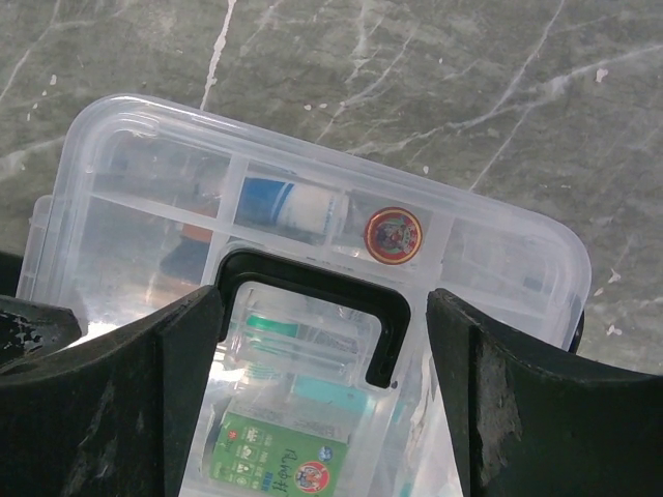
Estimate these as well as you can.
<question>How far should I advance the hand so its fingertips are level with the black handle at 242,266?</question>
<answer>1.2 centimetres</answer>
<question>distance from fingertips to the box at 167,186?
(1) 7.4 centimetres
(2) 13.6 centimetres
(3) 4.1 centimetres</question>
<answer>1</answer>
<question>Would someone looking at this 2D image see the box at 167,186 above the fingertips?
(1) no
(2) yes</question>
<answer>2</answer>
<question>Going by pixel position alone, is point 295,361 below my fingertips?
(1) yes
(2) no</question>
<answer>1</answer>
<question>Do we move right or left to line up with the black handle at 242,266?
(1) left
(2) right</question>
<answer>1</answer>
